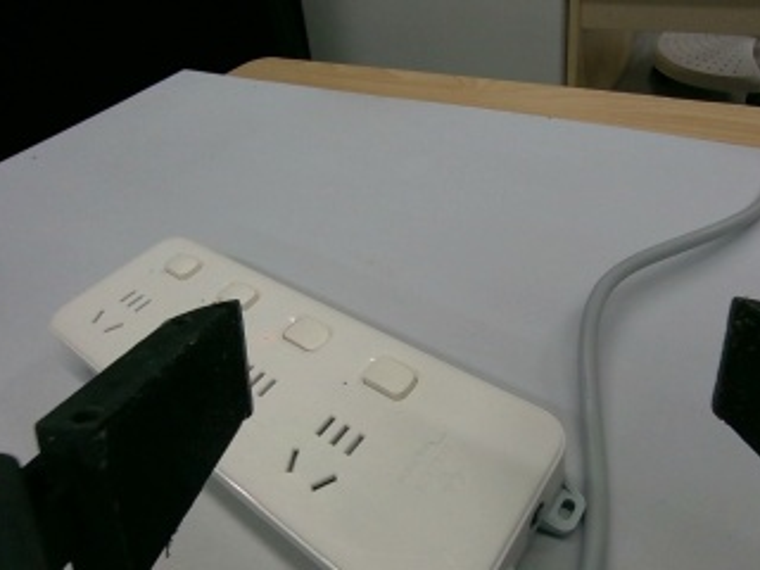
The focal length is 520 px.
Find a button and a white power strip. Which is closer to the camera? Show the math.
Button: pixel (390, 376), depth ≈ 17.2 cm
White power strip: pixel (393, 459), depth ≈ 15.2 cm
Depths: 15.2 < 17.2
Closer to the camera: white power strip
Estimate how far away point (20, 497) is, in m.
0.051
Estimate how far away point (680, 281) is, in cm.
22.8
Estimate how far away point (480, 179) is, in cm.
31.1
